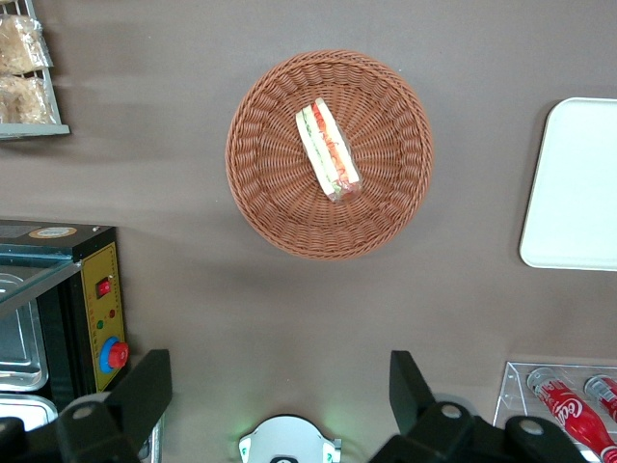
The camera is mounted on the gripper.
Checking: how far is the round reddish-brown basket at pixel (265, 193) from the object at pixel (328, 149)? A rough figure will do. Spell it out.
One hundred forty-eight millimetres.
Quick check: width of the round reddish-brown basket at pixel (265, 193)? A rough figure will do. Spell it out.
Two hundred ninety millimetres.
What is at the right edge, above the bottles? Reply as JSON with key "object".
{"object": "white rectangular tray"}
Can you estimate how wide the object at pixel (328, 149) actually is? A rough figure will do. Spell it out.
Fifty-two millimetres.
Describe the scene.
A grey surface is seen from above, with a wrapped sandwich in a round woven basket and a white tray to the right. A black and yellow appliance sits on the left below a rack of wrapped food, and red-labelled bottles lie in a clear bin at the lower right. Dark gripper parts and a small white device are along the bottom edge.
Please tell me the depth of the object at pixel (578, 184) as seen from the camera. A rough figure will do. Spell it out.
Five hundred eighty-three millimetres.
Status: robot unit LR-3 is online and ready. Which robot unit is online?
The robot unit online is LR-3.
